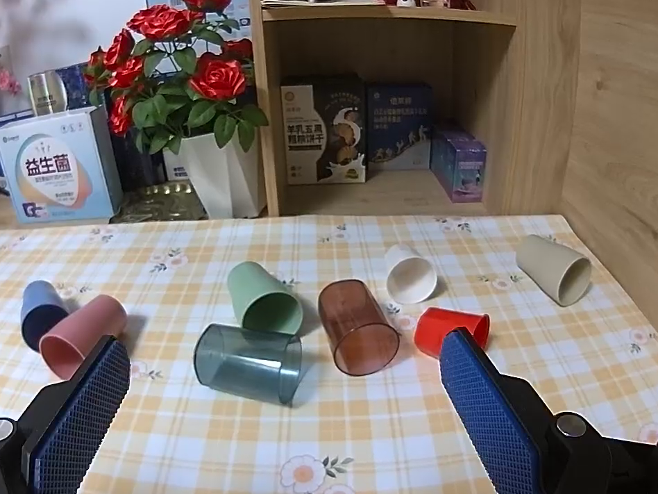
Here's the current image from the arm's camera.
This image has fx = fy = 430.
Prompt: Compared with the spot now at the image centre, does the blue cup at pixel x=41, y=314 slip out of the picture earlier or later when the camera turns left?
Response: later

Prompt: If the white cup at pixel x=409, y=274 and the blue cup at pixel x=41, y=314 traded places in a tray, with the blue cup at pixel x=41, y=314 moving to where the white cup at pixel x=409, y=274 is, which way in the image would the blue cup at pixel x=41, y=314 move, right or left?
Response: right

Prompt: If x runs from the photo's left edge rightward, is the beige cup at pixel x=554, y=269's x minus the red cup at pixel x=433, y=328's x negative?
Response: no

